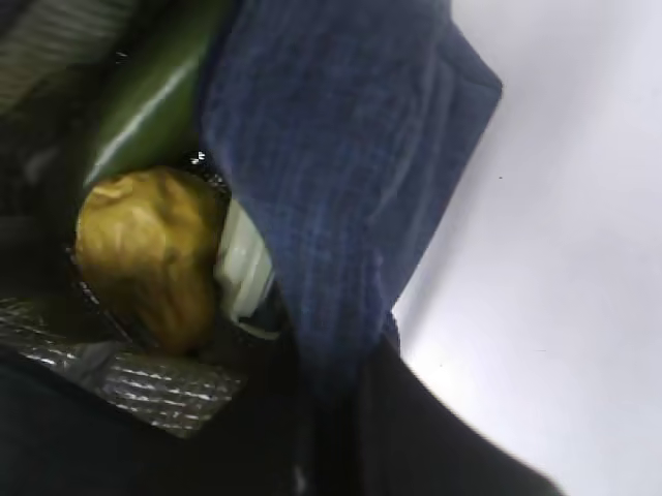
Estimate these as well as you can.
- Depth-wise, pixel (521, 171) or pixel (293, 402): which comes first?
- Pixel (293, 402)
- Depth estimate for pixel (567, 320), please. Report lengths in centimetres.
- About 25.2 centimetres
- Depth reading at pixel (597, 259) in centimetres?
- About 25.1 centimetres
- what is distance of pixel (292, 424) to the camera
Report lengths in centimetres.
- About 7.1 centimetres
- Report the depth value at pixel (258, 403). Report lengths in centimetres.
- About 7.7 centimetres
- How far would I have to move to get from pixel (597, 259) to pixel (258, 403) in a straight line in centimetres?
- About 22.4 centimetres
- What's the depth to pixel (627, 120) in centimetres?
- About 25.2 centimetres
